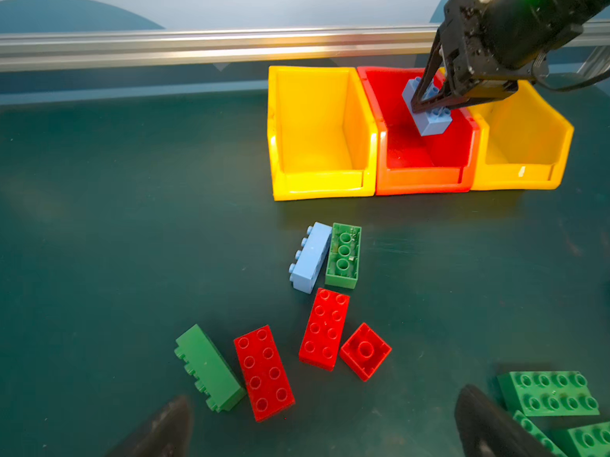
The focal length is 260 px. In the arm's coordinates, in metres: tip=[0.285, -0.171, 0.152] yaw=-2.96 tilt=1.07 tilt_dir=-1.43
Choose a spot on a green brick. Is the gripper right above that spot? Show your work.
Green brick: pixel (207, 366)
Spot straight below the gripper: (303, 422)
Gap right in the image ≈ -0.076 m
Gap up in the image ≈ 0.033 m
Image right, in the arm's axes = (cos(yaw), sin(yaw)) = (cos(-2.96), sin(-2.96)) = (-0.984, -0.181)
Image up, in the arm's axes = (-sin(yaw), cos(yaw)) = (0.181, -0.984)
Move = gap right · image right + gap up · image up = -0.076 · (-0.984, -0.181) + 0.033 · (0.181, -0.984) = (0.081, -0.019) m
New position = tip + move = (0.285, -0.171) + (0.081, -0.019) = (0.366, -0.190) m
Length of the move = √(0.081² + (-0.019)²) = 0.083 m
Lined up (within 0.02 m)? 0.083 ≥ 0.02, so no
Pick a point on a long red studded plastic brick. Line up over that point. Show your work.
Long red studded plastic brick: pixel (270, 394)
Spot straight below the gripper: (303, 422)
Gap right in the image ≈ -0.026 m
Gap up in the image ≈ 0.017 m
Image right, in the arm's axes = (cos(yaw), sin(yaw)) = (cos(-2.96), sin(-2.96)) = (-0.984, -0.181)
Image up, in the arm's axes = (-sin(yaw), cos(yaw)) = (0.181, -0.984)
Move = gap right · image right + gap up · image up = -0.026 · (-0.984, -0.181) + 0.017 · (0.181, -0.984) = (0.029, -0.012) m
New position = tip + move = (0.285, -0.171) + (0.029, -0.012) = (0.314, -0.183) m
Length of the move = √(0.029² + (-0.012)²) = 0.031 m
Lined up already (within 0.02 m)? 0.031 ≥ 0.02, so no
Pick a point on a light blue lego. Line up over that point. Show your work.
Light blue lego: pixel (309, 257)
Spot straight below the gripper: (303, 422)
Gap right in the image ≈ 0.002 m
Gap up in the image ≈ 0.126 m
Image right, in the arm's axes = (cos(yaw), sin(yaw)) = (cos(-2.96), sin(-2.96)) = (-0.984, -0.181)
Image up, in the arm's axes = (-sin(yaw), cos(yaw)) = (0.181, -0.984)
Move = gap right · image right + gap up · image up = 0.002 · (-0.984, -0.181) + 0.126 · (0.181, -0.984) = (0.021, -0.124) m
New position = tip + move = (0.285, -0.171) + (0.021, -0.124) = (0.306, -0.295) m
Length of the move = √(0.021² + (-0.124)²) = 0.126 m
Lined up already (within 0.02 m)? 0.126 ≥ 0.02, so no
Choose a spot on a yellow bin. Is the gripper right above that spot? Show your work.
Yellow bin: pixel (322, 134)
Spot straight below the gripper: (303, 422)
Gap right in the image ≈ 0.020 m
Gap up in the image ≈ 0.345 m
Image right, in the arm's axes = (cos(yaw), sin(yaw)) = (cos(-2.96), sin(-2.96)) = (-0.984, -0.181)
Image up, in the arm's axes = (-sin(yaw), cos(yaw)) = (0.181, -0.984)
Move = gap right · image right + gap up · image up = 0.020 · (-0.984, -0.181) + 0.345 · (0.181, -0.984) = (0.043, -0.343) m
New position = tip + move = (0.285, -0.171) + (0.043, -0.343) = (0.328, -0.514) m
Length of the move = √(0.043² + (-0.343)²) = 0.346 m
Lined up (within 0.02 m)? 0.346 ≥ 0.02, so no
